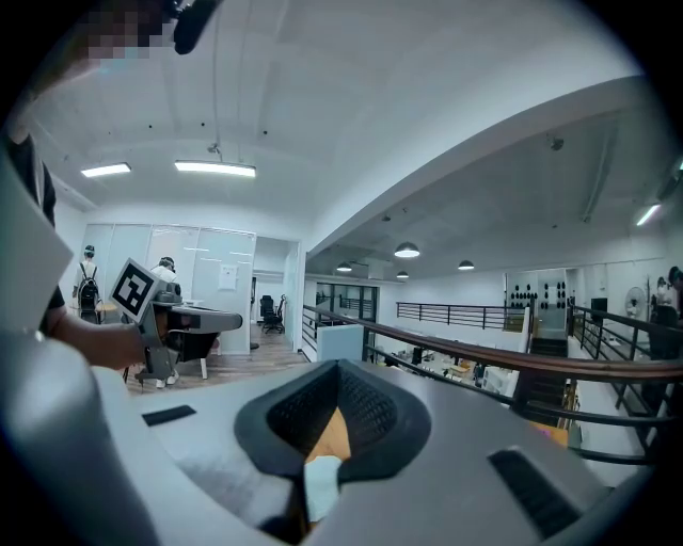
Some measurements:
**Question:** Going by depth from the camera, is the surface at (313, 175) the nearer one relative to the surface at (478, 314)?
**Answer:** yes

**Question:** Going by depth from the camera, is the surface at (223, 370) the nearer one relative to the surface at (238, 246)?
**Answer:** yes

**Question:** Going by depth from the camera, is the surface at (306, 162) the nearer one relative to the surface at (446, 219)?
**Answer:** yes

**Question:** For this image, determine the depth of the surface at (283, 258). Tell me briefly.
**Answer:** 541 cm.

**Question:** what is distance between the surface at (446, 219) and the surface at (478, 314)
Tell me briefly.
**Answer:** Around 364 cm.

